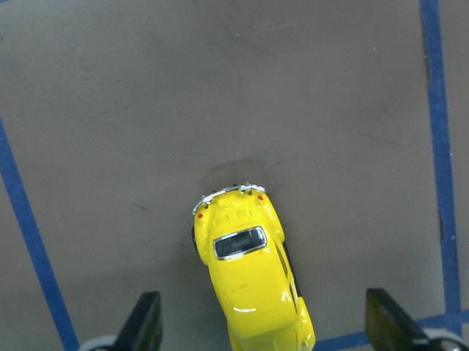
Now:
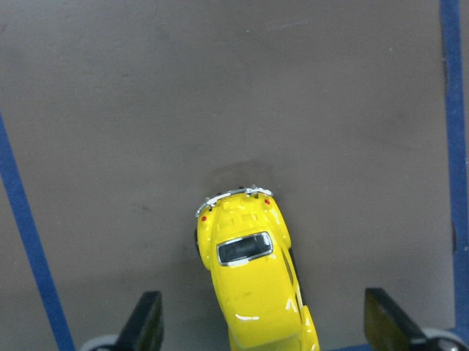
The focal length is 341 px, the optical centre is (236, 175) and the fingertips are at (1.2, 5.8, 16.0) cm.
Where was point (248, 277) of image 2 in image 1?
[243, 270]
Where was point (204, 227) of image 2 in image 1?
[201, 224]
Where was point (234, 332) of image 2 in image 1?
[233, 324]
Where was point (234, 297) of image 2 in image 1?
[231, 290]
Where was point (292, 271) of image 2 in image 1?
[286, 264]
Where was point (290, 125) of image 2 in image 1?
[280, 124]
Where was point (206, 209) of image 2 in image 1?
[202, 207]
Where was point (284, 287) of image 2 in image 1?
[279, 278]
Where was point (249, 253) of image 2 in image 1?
[244, 247]
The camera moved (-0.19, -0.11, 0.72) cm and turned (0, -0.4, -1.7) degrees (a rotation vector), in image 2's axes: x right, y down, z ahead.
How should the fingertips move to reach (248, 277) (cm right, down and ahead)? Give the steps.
Match in image 1: (243, 270)
Lens distortion: small
Without the rotation = (243, 270) rotated by (0, 0.4, 1.7) degrees = (243, 270)
Shift in y = 270 - 277 = -7 px, too small to triangulate
Estimated depth ≈ 15.3 cm
Right of the camera = (x - centre x) * depth / focal length = (248 - 236) * 15.3 / 341 = 0.5 cm
Down from the camera = (y - centre y) * depth / focal length = (277 - 175) * 15.3 / 341 = 4.6 cm
From the fingertips = (right, down, depth) - fingertips = (0.5, 4.6, 15.3) - (1.2, 5.8, 16.0) = (-0.7, -1.2, -0.7) cm
Between the fingers? maybe
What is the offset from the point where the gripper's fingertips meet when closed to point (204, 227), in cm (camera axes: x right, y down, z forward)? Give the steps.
Match in image 1: (201, 224)
Lens distortion: small
Without the rotation = (201, 224) rotated by (0, 0.4, 1.7) degrees = (202, 223)
Shift in y = 223 - 227 = -4 px, too small to triangulate
Estimated depth ≈ 16.8 cm
Right of the camera = (x - centre x) * depth / focal length = (204 - 236) * 16.8 / 341 = -1.6 cm
Down from the camera = (y - centre y) * depth / focal length = (227 - 175) * 16.8 / 341 = 2.6 cm
From the fingertips = (right, down, depth) - fingertips = (-1.6, 2.6, 16.8) - (1.2, 5.8, 16.0) = (-2.8, -3.2, 0.8) cm
Between the fingers? no
